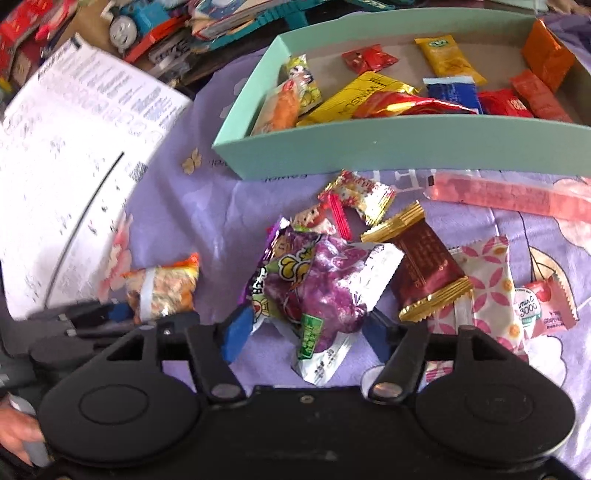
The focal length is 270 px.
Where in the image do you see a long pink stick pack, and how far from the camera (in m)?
(509, 194), 0.159 m

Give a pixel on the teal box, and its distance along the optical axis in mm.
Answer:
[369,148], 200 mm

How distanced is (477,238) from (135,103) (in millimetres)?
685

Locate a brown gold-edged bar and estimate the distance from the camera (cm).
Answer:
(424, 270), 16.2 cm

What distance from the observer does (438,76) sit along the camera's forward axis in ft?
0.755

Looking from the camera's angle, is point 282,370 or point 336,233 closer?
point 282,370

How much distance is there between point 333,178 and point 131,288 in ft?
0.674

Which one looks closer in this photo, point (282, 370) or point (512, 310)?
point (512, 310)

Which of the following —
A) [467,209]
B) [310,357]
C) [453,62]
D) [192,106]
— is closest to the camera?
[310,357]

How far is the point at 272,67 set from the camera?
0.318 meters

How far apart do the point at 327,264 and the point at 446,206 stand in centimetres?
12.3

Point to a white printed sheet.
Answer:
[66, 177]

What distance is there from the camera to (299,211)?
0.774 feet

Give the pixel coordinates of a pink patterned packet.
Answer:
(487, 288)

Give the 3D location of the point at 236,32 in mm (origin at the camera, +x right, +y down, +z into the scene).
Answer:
(-138, -419, 412)

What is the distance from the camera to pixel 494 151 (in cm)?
16.2

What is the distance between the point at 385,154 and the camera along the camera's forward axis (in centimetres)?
20.2

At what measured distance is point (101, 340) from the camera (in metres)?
0.133

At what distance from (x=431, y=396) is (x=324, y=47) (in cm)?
42.4

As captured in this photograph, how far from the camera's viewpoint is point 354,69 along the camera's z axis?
287 millimetres

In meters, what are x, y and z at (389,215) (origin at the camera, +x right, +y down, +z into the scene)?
(0.063, -0.022, 0.202)

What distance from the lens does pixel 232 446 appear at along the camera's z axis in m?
0.039

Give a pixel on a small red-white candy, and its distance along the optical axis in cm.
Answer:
[358, 196], 20.5 cm
